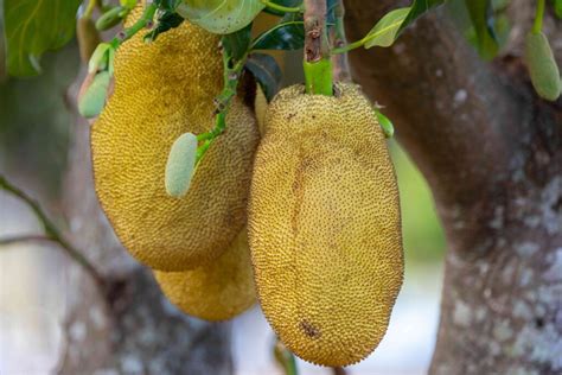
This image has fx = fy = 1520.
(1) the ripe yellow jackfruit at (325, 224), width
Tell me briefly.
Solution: Approximately 0.21 meters.
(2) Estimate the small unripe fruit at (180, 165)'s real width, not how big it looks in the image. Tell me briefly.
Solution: Probably around 0.04 meters.
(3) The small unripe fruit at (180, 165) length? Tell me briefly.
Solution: Probably 0.09 meters.
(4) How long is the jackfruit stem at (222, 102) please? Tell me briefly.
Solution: Around 0.18 meters, longest side.
